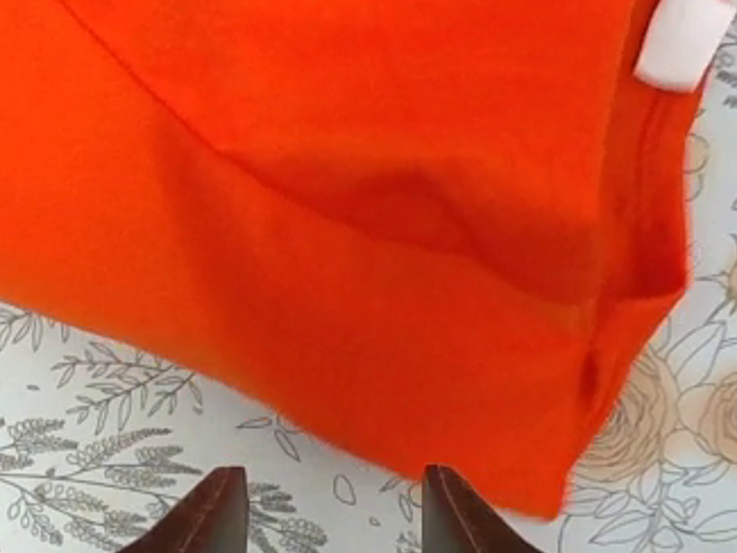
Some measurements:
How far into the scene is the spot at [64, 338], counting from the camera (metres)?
0.231
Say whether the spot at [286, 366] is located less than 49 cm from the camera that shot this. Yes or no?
yes
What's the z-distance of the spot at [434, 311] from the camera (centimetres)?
23.0
